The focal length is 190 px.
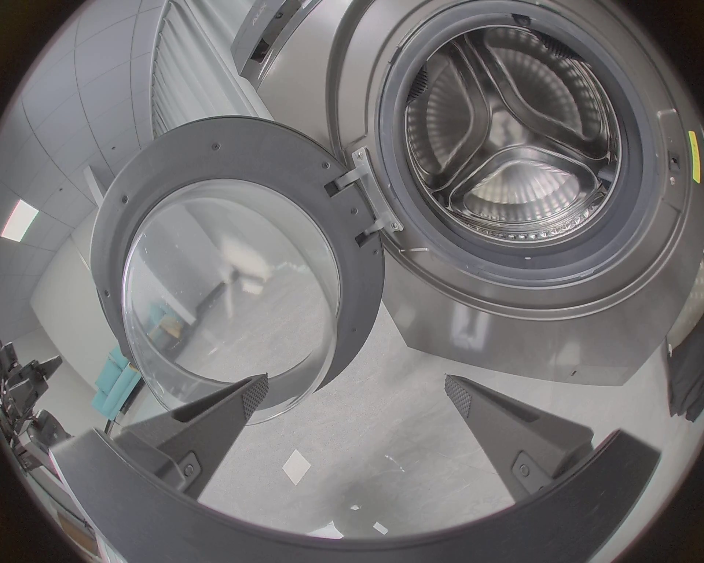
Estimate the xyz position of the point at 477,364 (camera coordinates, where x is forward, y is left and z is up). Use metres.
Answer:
(0.403, -0.312, -0.208)

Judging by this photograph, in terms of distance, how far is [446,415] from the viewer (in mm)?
371

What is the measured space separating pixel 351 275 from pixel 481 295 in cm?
21.1

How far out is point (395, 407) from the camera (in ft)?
1.477

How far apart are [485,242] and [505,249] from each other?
0.032 m

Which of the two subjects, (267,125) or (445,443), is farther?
(445,443)

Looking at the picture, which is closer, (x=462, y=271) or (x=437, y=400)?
(x=462, y=271)

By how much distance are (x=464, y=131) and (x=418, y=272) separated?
355 millimetres

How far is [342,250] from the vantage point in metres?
0.263

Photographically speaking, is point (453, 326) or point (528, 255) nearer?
point (528, 255)

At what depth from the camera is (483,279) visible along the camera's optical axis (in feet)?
0.818

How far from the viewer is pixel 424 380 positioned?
47.2 centimetres

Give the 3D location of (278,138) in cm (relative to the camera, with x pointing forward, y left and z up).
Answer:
(18.6, 8.9, 17.1)

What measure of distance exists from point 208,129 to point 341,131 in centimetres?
17.4

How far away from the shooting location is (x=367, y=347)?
2.171ft

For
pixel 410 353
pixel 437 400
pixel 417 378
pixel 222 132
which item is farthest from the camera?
pixel 410 353

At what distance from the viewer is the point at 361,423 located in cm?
45.5

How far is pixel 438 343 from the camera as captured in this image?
17.18 inches

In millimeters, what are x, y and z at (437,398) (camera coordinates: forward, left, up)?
(414, -215, -299)

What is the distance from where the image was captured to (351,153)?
24.0cm

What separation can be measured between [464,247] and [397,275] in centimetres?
13.4

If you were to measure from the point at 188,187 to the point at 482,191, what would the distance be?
573 mm

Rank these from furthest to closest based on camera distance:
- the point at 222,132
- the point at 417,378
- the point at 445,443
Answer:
1. the point at 417,378
2. the point at 445,443
3. the point at 222,132
